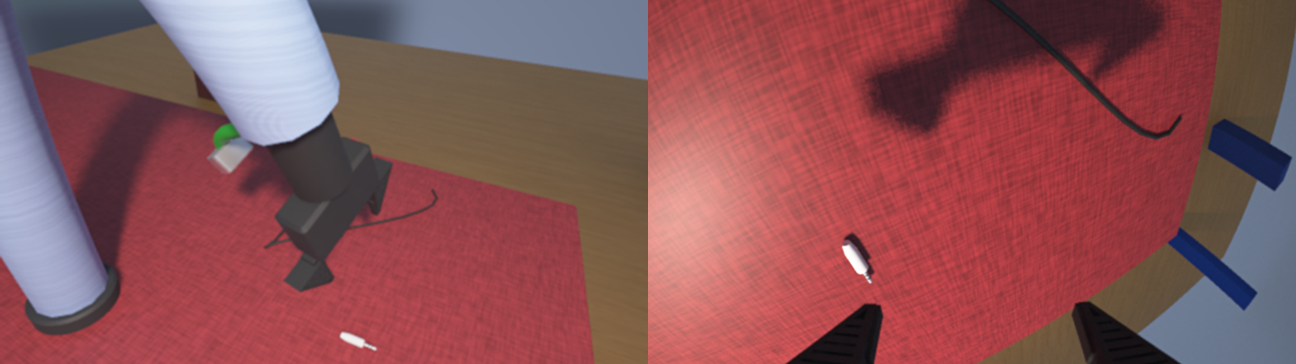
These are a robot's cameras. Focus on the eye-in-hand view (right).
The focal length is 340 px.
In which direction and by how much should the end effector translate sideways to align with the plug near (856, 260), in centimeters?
left 7.0 cm
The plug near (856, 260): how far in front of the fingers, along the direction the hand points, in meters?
0.063 m
